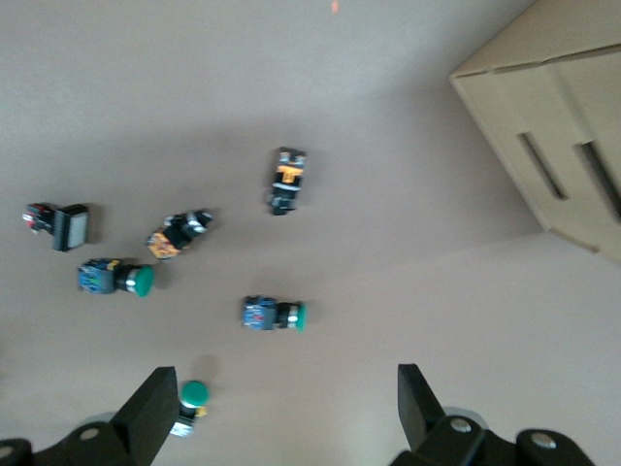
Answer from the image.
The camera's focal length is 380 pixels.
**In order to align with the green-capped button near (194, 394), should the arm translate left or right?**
Left

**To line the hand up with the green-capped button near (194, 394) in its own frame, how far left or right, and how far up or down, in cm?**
Left 14.8 cm; down 19.8 cm

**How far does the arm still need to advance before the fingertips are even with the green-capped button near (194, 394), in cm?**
Roughly 32.8 cm

